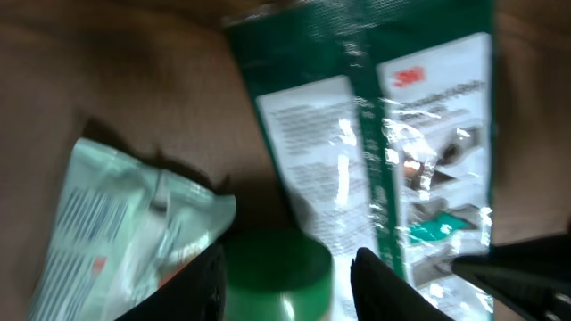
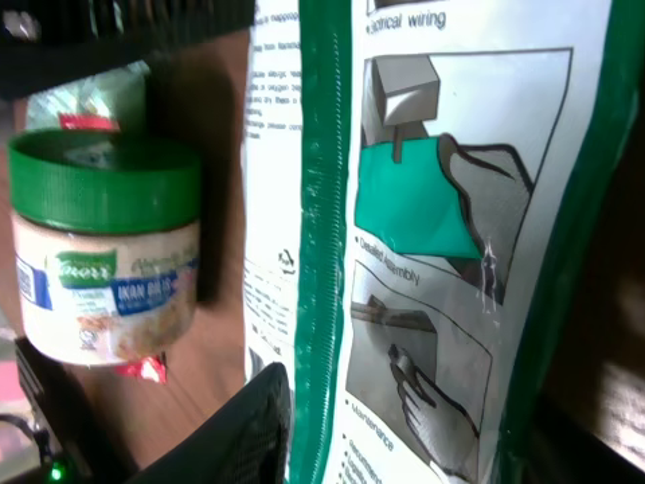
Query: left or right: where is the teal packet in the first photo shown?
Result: left
